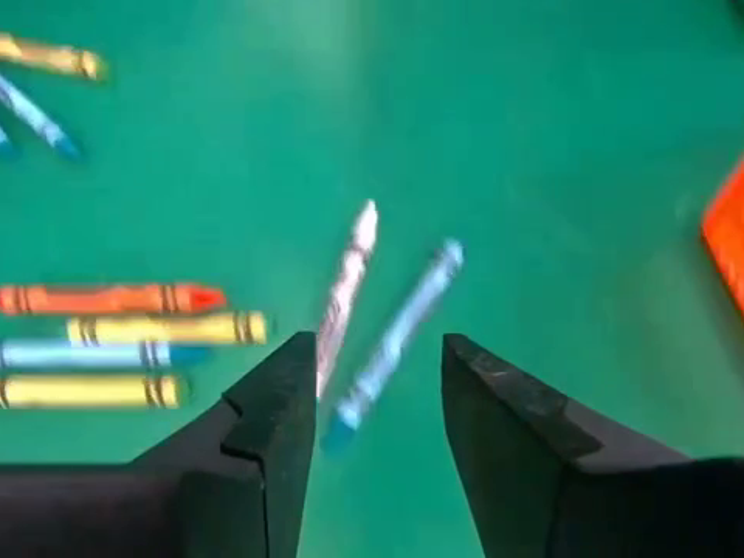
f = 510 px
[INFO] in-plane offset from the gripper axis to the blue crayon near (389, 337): Right: 0.6 cm / down: 3.0 cm
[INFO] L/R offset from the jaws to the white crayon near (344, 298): Left: 1.0 cm
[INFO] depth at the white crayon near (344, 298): 19.0 cm
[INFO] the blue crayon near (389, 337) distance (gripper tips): 7.5 cm
